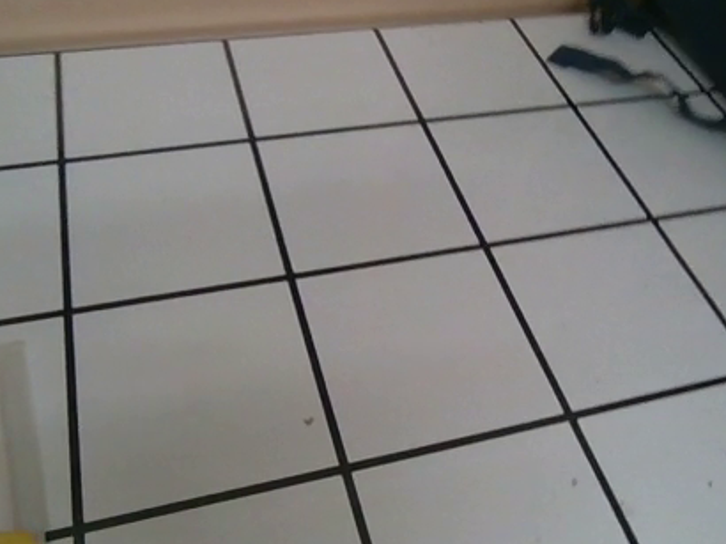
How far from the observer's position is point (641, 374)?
311mm

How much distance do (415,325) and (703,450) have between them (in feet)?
0.441

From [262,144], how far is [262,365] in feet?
0.471

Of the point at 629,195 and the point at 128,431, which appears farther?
the point at 629,195

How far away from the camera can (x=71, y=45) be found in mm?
444

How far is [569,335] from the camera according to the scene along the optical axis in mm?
322

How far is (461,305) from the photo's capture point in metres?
0.329

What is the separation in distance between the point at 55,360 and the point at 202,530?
99mm

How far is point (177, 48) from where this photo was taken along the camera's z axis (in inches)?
17.34

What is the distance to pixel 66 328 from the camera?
0.303 m

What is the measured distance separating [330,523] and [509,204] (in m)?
0.198

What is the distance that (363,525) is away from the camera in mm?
256

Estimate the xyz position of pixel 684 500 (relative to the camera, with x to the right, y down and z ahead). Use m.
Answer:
(0.129, 0.092, 0.272)

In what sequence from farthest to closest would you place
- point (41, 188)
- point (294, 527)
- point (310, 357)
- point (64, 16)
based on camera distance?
1. point (64, 16)
2. point (41, 188)
3. point (310, 357)
4. point (294, 527)

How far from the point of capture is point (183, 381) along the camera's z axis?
0.291m

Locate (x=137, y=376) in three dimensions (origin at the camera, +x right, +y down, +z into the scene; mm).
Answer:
(-94, 44, 290)

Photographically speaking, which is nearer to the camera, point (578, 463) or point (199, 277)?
point (578, 463)

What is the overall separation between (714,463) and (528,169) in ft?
0.608

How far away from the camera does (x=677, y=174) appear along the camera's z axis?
40.5 centimetres

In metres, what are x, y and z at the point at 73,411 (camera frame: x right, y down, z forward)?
(-0.115, 0.056, 0.278)

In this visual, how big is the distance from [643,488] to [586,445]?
27 mm

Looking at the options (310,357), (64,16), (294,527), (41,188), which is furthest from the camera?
(64,16)

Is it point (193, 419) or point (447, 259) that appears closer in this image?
point (193, 419)
